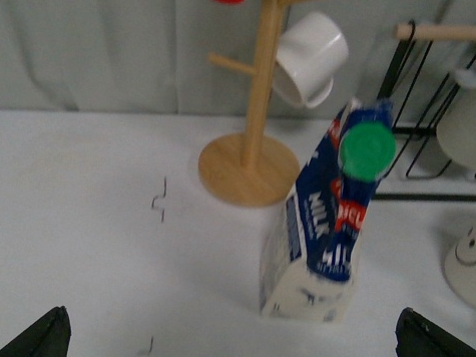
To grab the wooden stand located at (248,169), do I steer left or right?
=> It's right for the wooden stand located at (248,169).
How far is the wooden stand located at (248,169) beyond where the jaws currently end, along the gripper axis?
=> 0.379 m ahead.
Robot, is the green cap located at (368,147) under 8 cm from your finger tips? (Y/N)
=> N.
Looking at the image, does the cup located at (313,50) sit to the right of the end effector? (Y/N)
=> Y.
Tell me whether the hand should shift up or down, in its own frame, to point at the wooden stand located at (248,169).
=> It's down.
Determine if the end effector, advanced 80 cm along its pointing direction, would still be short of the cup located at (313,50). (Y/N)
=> N.
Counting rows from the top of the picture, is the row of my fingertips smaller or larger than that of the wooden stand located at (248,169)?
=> The row number is larger for the fingertips.
